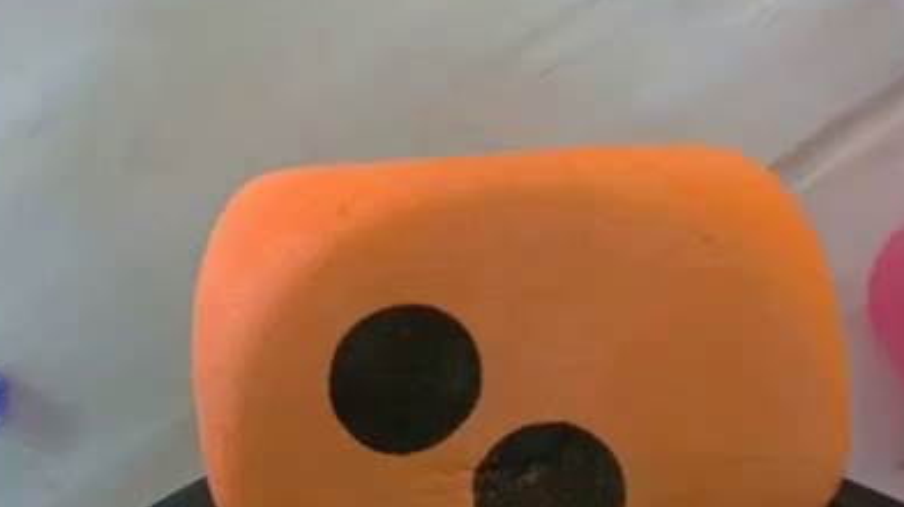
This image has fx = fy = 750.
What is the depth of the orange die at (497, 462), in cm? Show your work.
Actual size ≈ 7.4 cm
Endpoints: (210, 481), (847, 441)
Apparent size = √((847 − 210)² + (481 − 441)²) = 638 px
Depth = focal length × actual size / apparent size = 750 × 7.4 / 638 = 8.7 cm
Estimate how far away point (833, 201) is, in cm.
17.7
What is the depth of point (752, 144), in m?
0.17
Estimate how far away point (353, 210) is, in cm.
8.0
